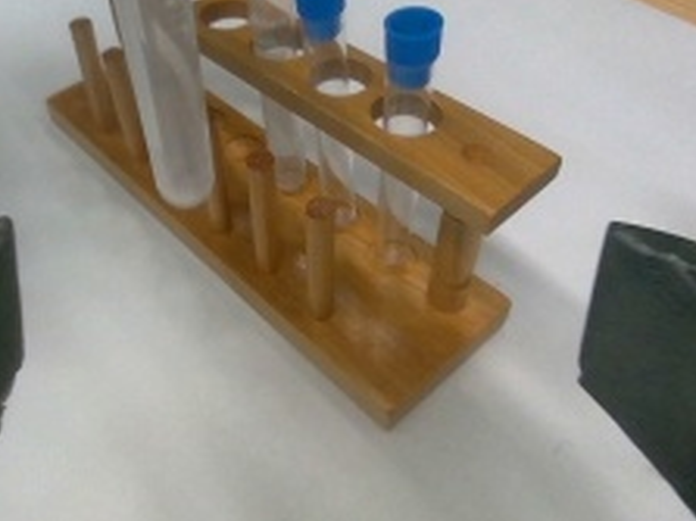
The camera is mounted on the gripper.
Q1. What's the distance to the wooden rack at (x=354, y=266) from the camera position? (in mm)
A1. roughly 271 mm

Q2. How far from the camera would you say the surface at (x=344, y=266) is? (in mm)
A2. roughly 271 mm

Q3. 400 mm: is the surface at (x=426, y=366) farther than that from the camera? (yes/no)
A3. no

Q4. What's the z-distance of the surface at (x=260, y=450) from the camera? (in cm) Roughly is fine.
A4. roughly 24 cm

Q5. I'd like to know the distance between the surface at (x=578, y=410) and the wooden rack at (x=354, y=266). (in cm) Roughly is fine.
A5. roughly 9 cm

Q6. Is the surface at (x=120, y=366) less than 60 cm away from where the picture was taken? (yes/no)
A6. yes

